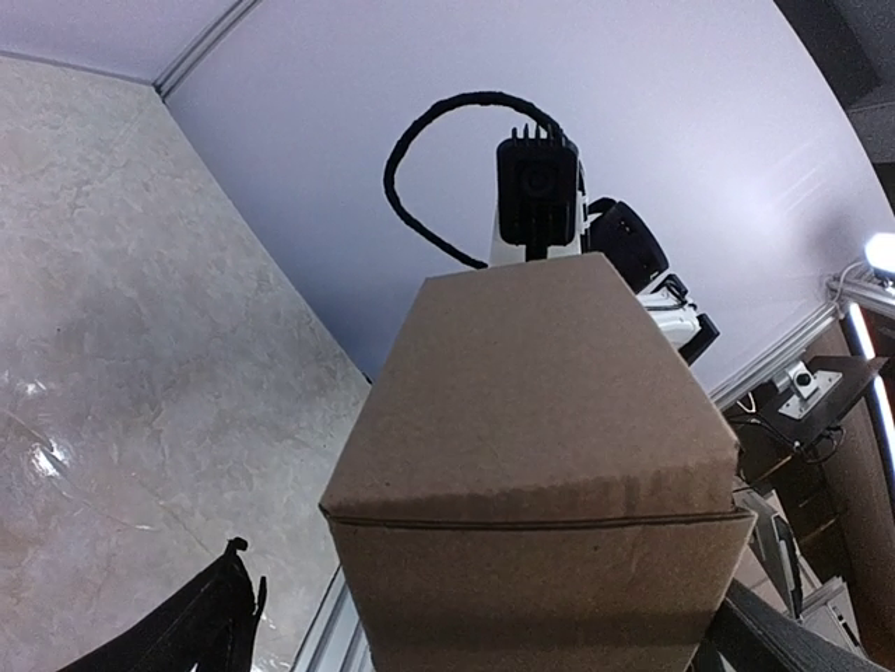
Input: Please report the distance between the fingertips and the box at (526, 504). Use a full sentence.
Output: The box at (526, 504) sits 46 mm from the gripper's fingertips.
